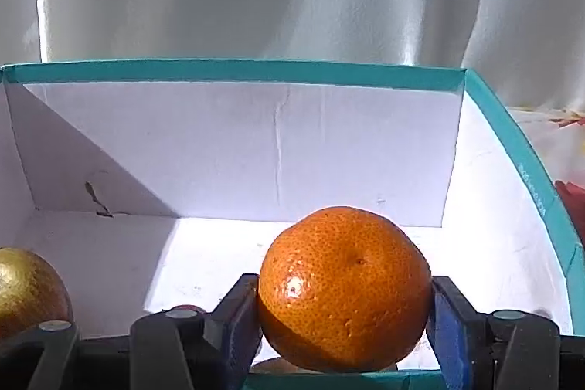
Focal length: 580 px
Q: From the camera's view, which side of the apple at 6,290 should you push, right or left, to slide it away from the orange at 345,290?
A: right
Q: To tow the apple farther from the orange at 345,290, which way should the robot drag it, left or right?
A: left
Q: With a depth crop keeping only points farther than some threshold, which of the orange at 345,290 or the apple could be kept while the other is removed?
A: the apple
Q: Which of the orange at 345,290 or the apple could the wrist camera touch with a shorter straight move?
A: the orange
